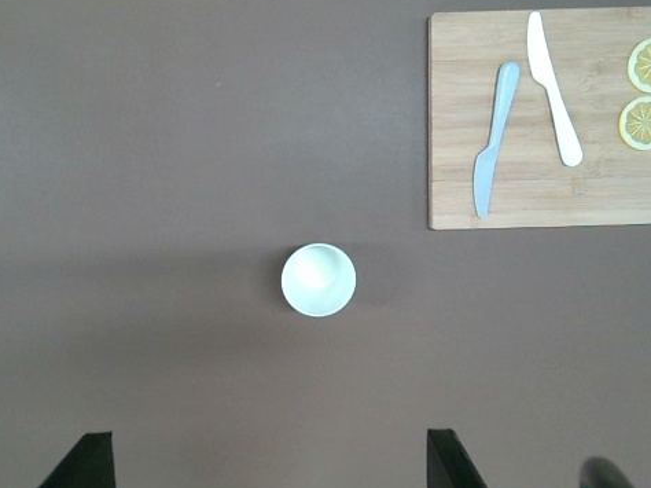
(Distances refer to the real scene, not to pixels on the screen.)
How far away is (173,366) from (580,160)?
1.753ft

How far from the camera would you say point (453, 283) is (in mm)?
638

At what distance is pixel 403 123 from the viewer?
2.006 feet

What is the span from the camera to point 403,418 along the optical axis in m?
0.657

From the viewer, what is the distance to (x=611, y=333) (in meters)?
0.652

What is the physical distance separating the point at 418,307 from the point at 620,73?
347 millimetres

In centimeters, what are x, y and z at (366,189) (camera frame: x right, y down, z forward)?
(4.6, -6.4, 62.0)

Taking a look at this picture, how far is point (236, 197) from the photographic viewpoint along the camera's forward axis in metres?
0.616

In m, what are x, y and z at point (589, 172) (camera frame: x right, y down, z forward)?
(0.302, -0.082, 0.616)

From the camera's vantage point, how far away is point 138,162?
1.991 ft

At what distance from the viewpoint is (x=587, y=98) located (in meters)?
0.605

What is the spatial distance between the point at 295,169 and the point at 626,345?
1.488ft

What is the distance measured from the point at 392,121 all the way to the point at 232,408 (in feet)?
1.291

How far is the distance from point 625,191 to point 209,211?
18.97 inches

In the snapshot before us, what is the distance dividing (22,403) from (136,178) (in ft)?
1.038

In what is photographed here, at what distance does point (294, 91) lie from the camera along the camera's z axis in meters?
0.603

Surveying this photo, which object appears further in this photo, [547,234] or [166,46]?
[547,234]

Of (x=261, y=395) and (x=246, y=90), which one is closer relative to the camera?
(x=246, y=90)

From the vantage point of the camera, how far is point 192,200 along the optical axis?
0.615m

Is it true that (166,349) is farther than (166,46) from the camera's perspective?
Yes

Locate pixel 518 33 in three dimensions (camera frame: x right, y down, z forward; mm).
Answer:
(213, -232, 592)
